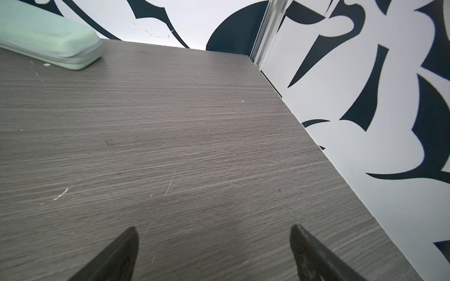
The distance from the fingertips to the pale green case near (x=49, y=38) is 311 millimetres.
